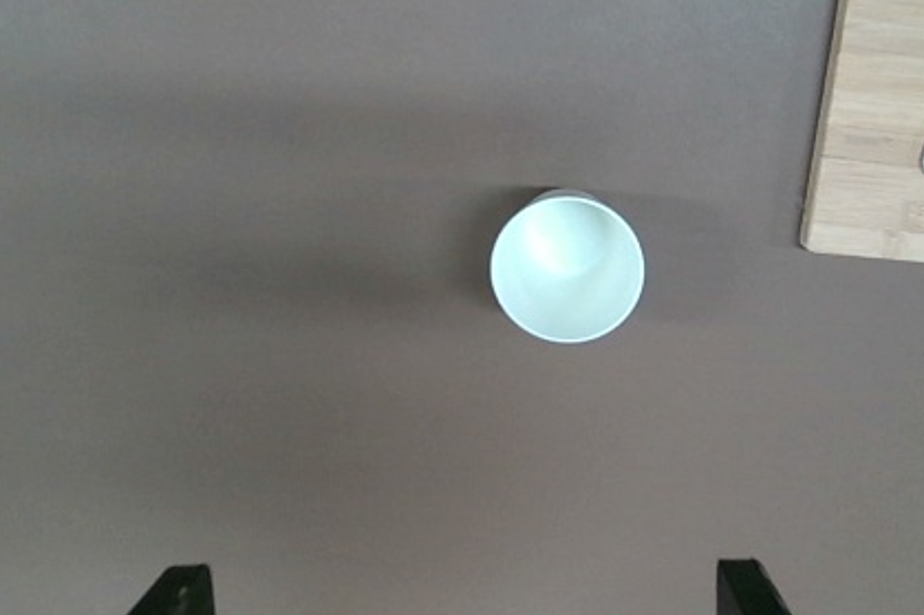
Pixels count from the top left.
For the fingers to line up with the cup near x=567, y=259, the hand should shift 41 millimeters right.
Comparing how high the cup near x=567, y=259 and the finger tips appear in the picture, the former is higher.
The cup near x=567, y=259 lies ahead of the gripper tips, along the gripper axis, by 335 millimeters.
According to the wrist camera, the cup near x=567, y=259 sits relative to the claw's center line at 24 millimeters up.
